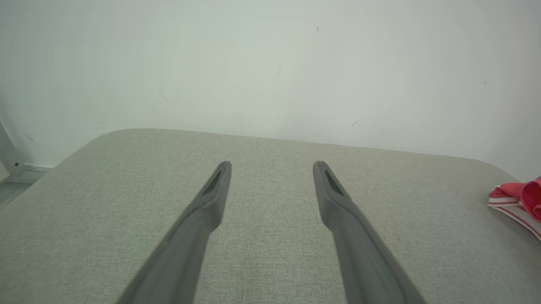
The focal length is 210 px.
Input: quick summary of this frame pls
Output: Two dark gripper fingers reach over a mostly empty pale surface against a plain wall, with a bit of cloth at the right edge.
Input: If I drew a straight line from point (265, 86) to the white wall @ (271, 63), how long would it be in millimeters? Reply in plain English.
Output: Approximately 64mm.
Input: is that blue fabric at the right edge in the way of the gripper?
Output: The fabric at the right edge is red and white, not blue, and it's off to the side of the gripper fingers.
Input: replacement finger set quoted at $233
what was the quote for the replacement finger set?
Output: $233
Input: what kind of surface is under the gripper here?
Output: It's a plain, light grey-beige surface with rounded far corners.
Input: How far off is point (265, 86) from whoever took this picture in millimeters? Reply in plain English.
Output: That's 580mm.
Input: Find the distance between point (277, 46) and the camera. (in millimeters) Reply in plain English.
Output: Its depth is about 531mm.
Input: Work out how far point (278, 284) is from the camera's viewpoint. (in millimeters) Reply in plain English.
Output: Approximately 202mm.
